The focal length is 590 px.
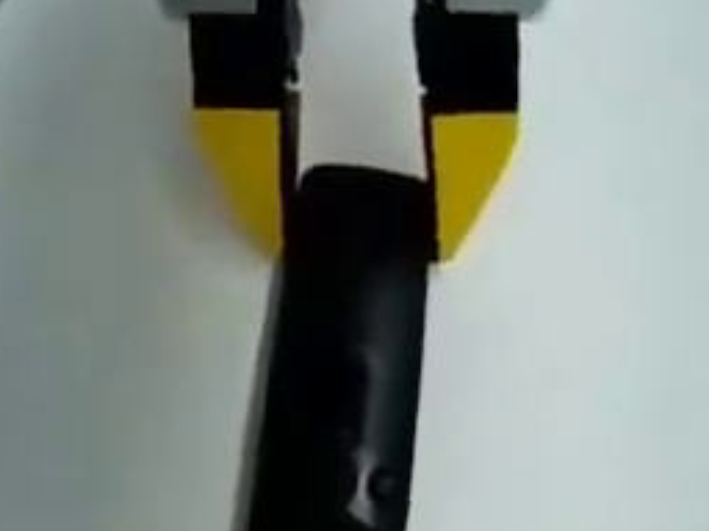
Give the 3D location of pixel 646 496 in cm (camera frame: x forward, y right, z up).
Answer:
(14.7, 8.6, -6.7)

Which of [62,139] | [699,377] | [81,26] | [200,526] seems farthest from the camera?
[81,26]

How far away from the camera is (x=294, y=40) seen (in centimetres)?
14.1

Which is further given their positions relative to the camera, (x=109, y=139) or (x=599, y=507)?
(x=109, y=139)

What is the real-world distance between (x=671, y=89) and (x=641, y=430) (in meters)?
0.14

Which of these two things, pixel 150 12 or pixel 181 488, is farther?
pixel 150 12

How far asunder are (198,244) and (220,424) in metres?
0.05

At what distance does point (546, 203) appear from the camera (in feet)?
0.59

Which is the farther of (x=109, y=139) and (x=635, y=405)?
(x=109, y=139)

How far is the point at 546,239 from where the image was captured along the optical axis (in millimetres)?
177

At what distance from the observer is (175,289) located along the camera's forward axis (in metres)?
0.17

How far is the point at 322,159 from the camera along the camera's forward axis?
0.18 metres

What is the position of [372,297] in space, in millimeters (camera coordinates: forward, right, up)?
(154, 5, -8)

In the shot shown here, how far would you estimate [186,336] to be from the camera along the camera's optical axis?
161mm

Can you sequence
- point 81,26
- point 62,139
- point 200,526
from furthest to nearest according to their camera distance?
point 81,26
point 62,139
point 200,526

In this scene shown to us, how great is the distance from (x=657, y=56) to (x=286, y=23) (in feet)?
0.55

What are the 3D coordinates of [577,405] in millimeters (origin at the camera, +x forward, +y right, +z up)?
(157, 65, -40)

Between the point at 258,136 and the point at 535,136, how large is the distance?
0.327 ft

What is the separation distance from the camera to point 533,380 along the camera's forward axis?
0.16m

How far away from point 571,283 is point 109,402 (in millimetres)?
141

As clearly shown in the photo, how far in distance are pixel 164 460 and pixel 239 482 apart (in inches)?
0.85

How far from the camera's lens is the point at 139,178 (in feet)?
0.59

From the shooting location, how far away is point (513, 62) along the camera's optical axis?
126 mm
